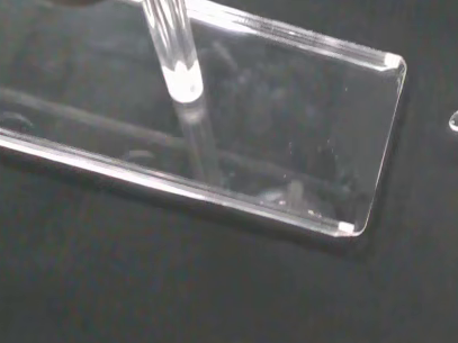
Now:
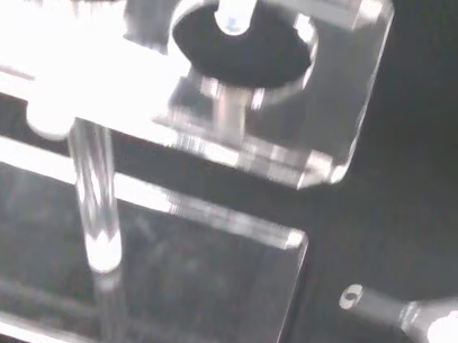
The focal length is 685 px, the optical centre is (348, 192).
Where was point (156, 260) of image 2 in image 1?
[242, 87]
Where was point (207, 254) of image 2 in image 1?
[296, 79]
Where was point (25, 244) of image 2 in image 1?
[101, 75]
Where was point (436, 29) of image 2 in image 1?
out of view
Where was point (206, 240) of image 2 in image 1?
[293, 63]
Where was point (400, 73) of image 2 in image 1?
out of view
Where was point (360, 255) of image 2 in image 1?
out of view
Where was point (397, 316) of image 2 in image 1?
out of view
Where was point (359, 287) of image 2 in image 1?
out of view
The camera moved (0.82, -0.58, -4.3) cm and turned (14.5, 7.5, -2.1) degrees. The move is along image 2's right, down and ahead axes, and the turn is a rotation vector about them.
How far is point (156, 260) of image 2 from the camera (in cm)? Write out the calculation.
In image 1: (242, 87)
Lens distortion: small
With the camera's turn undone = (242, 87) rotated by (-14.5, -7.5, 2.1) degrees = (149, 256)
Disparity in x = 149 - 156 = -7 px, too small to triangulate
Estimated depth ≈ 37.2 cm
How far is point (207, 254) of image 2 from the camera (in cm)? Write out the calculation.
In image 1: (296, 79)
Lens distortion: small
With the camera's turn undone = (296, 79) rotated by (-14.5, -7.5, 2.1) degrees = (206, 250)
Disparity in y = 250 - 254 = -4 px, too small to triangulate
Estimated depth ≈ 38.0 cm
